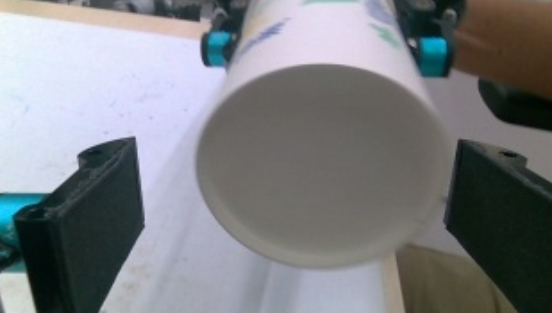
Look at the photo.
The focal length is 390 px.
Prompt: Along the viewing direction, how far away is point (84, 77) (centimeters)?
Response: Looks like 39.0 cm.

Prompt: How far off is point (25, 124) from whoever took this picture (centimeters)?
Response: About 31.7 cm from the camera.

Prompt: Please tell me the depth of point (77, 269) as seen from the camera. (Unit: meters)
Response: 0.071 m, roughly.

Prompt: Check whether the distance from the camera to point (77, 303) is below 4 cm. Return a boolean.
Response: false

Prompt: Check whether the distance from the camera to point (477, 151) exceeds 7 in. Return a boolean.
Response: false

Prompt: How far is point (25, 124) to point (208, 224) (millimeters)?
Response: Somewhere around 191 mm.

